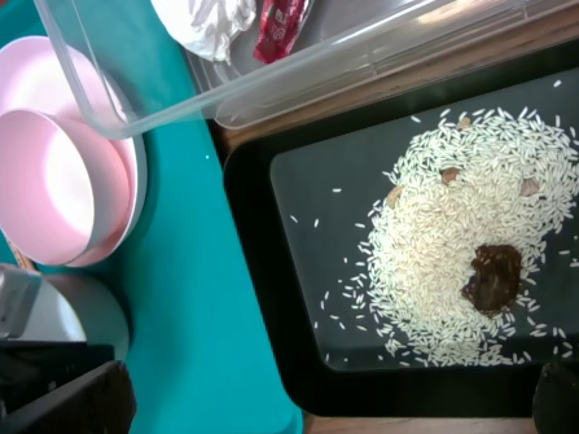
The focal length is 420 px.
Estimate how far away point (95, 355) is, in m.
0.323
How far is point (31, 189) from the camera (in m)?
0.366
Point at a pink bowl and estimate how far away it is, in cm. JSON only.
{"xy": [55, 176], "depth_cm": 37.3}
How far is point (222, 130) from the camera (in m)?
0.307
